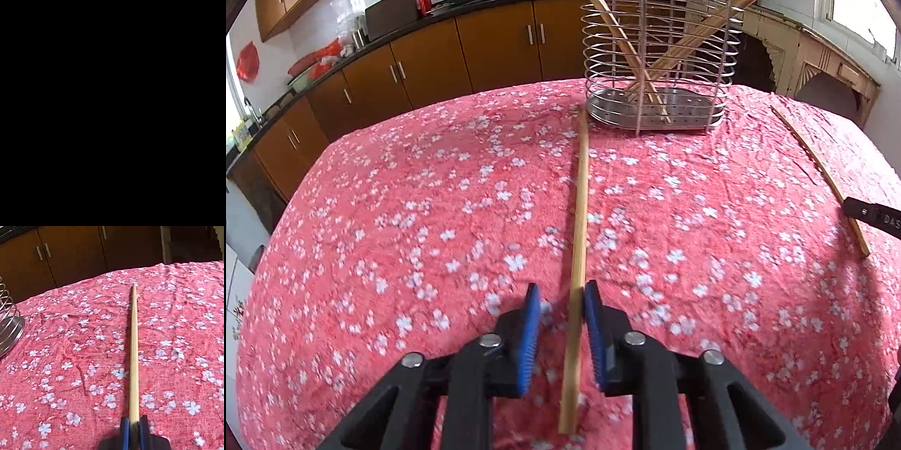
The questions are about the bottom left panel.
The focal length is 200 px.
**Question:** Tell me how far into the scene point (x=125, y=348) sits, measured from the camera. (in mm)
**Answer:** Approximately 178 mm.

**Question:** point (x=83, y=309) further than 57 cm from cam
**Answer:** No.

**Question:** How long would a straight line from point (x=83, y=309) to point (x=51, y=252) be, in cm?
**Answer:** Approximately 112.5 cm.

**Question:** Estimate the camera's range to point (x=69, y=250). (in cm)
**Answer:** Approximately 118.1 cm.

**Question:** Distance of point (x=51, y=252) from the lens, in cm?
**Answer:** Approximately 116.3 cm.

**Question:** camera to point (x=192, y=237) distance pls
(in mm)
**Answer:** Approximately 1111 mm.

